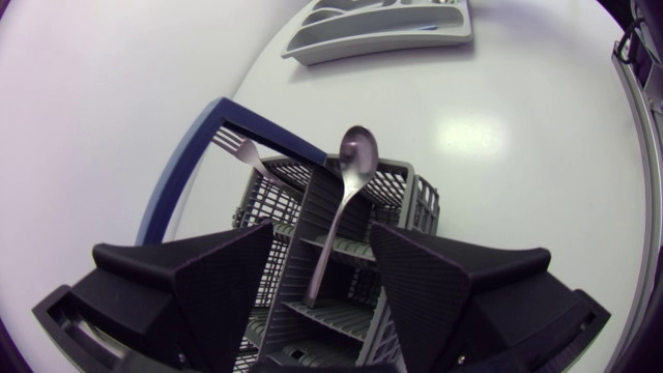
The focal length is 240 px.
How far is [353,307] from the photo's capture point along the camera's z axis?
0.603ft

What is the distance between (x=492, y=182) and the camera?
19.1cm

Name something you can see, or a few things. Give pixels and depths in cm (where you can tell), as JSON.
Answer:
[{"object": "grey drawer organizer", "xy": [342, 47], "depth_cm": 36.8}, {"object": "grey cutlery basket", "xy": [399, 197]}]

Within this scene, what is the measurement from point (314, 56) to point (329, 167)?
0.330m

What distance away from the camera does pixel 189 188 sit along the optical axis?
57.2cm

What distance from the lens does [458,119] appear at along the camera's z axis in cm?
23.9

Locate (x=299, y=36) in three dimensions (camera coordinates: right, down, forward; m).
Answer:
(-0.048, -0.287, 0.452)

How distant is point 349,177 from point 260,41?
2.404 feet

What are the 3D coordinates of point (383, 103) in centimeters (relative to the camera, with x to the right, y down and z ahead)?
(8.7, -9.2, 31.2)

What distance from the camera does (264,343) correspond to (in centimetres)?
13.7

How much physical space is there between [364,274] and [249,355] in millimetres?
160

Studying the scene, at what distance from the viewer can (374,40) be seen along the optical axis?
31.7cm

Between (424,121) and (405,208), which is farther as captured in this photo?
(424,121)

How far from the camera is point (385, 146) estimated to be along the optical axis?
0.932 ft

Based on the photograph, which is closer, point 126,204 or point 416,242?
point 416,242

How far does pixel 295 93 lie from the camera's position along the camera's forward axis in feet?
1.470

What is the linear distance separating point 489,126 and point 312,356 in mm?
285
